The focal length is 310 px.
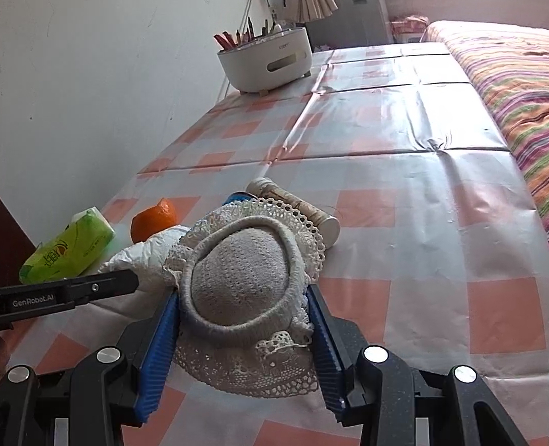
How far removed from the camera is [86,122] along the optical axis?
1.927 ft

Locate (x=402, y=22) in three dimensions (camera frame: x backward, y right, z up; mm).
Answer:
(-1741, 939, 1389)

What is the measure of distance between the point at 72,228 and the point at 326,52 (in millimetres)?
869

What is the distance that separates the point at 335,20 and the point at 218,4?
104.4 centimetres

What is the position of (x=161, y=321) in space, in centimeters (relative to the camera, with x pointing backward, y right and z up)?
(-9.3, -3.6, -3.2)

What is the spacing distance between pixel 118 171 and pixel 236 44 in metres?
0.417

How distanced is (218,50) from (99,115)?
58.9 cm

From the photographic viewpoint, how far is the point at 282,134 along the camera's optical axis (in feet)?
1.491

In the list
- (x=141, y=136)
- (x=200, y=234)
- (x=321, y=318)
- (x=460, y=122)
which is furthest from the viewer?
(x=141, y=136)

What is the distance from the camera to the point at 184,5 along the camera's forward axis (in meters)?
0.828

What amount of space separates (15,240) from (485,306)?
530 millimetres

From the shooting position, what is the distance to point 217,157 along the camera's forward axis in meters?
0.453

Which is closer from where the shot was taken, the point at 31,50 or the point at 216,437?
the point at 216,437

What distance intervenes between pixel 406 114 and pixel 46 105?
66.8 centimetres

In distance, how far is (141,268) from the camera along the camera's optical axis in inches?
8.92

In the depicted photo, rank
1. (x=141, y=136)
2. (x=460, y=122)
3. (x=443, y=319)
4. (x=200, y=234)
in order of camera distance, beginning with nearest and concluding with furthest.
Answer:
(x=200, y=234), (x=443, y=319), (x=460, y=122), (x=141, y=136)

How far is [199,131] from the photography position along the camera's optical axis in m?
0.580

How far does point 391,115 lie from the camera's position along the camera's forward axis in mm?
411

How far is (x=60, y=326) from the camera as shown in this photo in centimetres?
25.4

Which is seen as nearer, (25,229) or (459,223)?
(459,223)

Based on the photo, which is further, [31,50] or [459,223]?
[31,50]

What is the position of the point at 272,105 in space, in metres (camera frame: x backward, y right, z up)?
(-0.577, 0.000, 0.226)

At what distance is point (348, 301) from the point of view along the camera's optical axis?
207 mm
